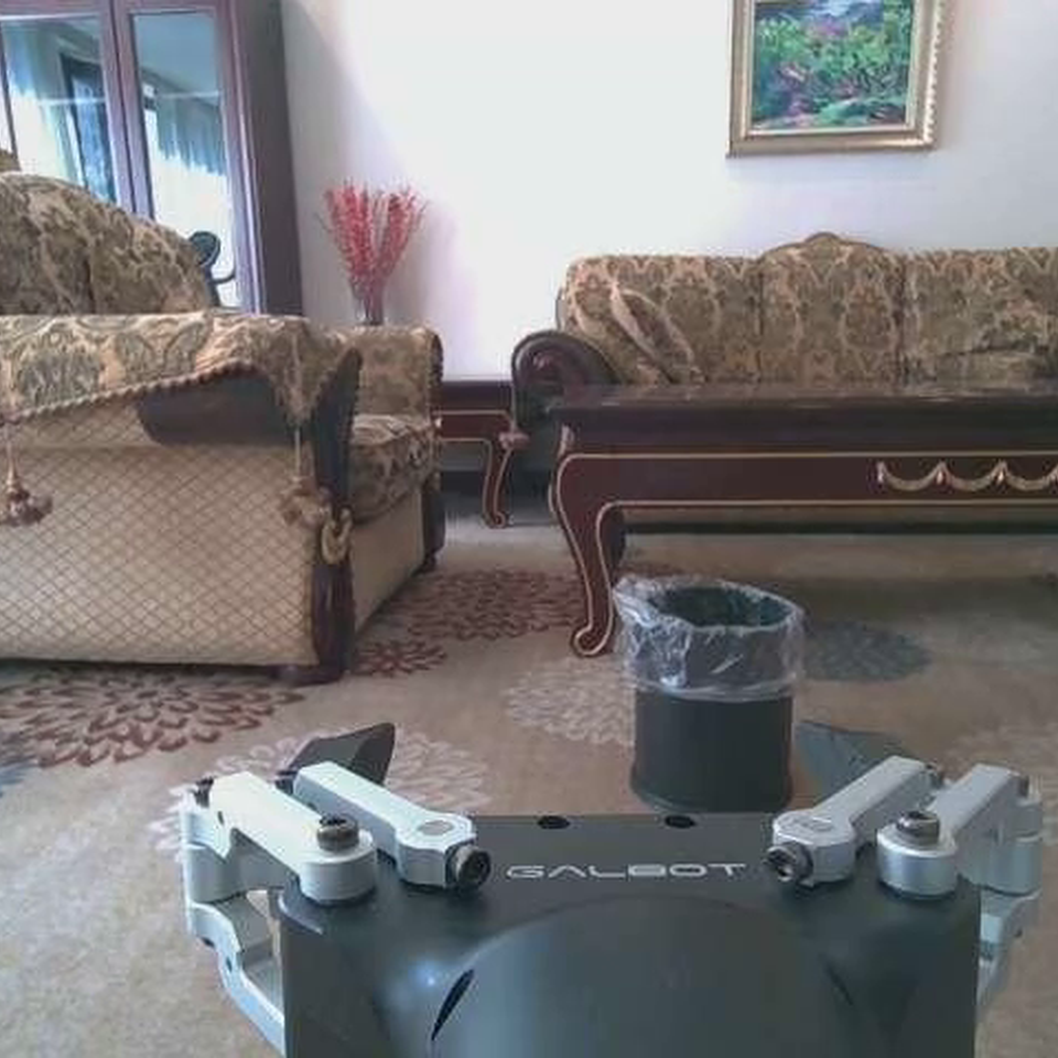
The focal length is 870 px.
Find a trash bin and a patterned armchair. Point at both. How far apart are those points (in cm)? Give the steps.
Trash bin: pixel (713, 649), depth ≈ 105.5 cm
Patterned armchair: pixel (120, 468), depth ≈ 149.9 cm
Difference across the image ≈ 97.7 cm
Depth difference = 149.9 − 105.5 = 44.4 cm
Total distance = √(difference across the image² + depth difference²) = √(97.7² + 44.4²) = 107.3 cm
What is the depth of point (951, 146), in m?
3.286
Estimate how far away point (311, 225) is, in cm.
356.8
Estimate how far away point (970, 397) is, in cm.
153.9
